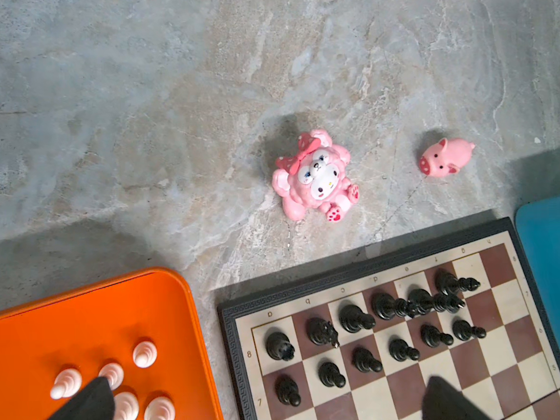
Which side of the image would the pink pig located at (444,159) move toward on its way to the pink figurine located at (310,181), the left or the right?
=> Left.
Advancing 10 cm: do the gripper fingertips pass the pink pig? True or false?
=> False.
